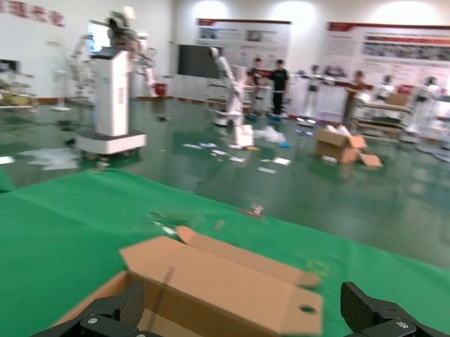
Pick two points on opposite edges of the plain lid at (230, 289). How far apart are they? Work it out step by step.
Real size ≈ 32.5 cm
Opposite edges: (124, 248), (321, 324)
Apparent size = √((321 - 124)² + (324 - 248)²) = 211 px
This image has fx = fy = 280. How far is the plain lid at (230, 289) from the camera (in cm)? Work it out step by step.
Distance from the camera = focal length · real size / apparent size = 280 · 32.5 / 211 = 43.1 cm
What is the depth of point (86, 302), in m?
0.350
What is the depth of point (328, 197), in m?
2.797
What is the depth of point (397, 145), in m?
4.989
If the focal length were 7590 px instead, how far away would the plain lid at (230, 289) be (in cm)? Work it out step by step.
Distance from the camera = focal length · real size / apparent size = 7590 · 32.5 / 211 = 1169.1 cm
